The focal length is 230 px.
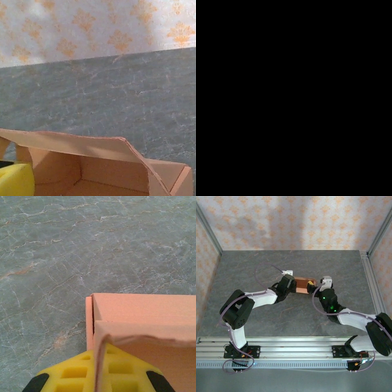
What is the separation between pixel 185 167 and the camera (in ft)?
0.68

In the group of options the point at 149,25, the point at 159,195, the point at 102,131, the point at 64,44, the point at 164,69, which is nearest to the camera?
the point at 159,195

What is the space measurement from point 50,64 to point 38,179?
41.2 cm

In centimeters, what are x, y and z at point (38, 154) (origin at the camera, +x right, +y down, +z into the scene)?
(-6.2, 5.9, 25.8)

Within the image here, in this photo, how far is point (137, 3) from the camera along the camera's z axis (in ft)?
1.53

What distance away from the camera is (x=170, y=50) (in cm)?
50.1

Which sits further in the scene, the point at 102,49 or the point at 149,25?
the point at 102,49

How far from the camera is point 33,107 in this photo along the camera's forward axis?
49.5 centimetres

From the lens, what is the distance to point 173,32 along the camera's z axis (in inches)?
18.85

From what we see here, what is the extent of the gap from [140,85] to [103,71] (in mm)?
114

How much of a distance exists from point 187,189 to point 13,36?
57.4 cm

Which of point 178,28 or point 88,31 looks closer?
point 178,28

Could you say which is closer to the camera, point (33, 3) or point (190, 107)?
point (190, 107)

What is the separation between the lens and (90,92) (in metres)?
0.47

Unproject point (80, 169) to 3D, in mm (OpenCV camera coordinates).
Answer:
(-22, 91, 308)

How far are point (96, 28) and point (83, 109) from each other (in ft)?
0.69

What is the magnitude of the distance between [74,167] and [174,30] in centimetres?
35.1

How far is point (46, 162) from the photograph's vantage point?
268 millimetres

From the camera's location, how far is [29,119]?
465mm

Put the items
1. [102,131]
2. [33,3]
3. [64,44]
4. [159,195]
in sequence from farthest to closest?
[64,44] → [33,3] → [102,131] → [159,195]

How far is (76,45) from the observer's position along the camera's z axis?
0.58 metres

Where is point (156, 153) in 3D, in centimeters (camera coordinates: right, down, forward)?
(7.9, 7.5, 30.7)

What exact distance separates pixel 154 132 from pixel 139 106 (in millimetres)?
66
